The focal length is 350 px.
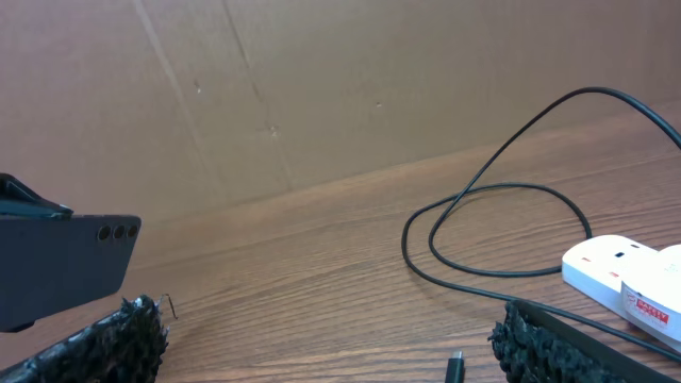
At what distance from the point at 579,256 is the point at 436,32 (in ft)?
1.275

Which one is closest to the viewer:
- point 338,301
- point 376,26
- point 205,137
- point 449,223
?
point 338,301

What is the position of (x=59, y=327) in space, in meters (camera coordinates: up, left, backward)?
(-0.189, 0.383, -0.470)

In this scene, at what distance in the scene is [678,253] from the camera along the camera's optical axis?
23.5 cm

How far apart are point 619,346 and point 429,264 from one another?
16.8cm

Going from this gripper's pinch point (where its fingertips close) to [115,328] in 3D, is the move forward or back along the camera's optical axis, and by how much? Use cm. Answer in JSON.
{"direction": "back", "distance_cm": 2.2}

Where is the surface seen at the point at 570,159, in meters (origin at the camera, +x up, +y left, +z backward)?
(0.043, -0.324, -0.476)

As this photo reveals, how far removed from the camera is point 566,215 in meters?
0.378

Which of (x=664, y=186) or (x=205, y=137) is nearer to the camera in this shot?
(x=664, y=186)

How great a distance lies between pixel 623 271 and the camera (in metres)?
0.267

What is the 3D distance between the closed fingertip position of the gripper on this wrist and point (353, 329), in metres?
0.251

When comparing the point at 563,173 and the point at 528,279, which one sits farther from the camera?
the point at 563,173

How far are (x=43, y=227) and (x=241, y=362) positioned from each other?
0.660 ft

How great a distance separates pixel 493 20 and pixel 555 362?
0.566 m

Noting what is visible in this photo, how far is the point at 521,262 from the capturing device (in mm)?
338

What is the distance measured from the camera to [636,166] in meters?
0.419

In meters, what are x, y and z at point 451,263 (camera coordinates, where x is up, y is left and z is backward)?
(-0.077, -0.120, -0.361)

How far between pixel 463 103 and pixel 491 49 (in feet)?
0.295

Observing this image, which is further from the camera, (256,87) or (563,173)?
(256,87)

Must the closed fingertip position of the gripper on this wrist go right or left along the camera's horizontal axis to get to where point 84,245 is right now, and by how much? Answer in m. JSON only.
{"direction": "left", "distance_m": 0.192}

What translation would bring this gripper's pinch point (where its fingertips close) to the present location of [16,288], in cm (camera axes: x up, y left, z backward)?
(-2.9, 20.6, -12.5)

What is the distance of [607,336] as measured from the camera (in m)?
0.249

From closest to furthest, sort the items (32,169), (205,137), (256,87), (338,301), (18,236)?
(18,236) → (338,301) → (256,87) → (205,137) → (32,169)

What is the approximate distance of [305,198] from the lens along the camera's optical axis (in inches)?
24.11

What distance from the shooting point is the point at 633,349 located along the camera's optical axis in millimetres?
237

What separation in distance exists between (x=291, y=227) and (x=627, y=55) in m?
0.579

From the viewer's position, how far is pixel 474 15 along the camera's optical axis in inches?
20.39
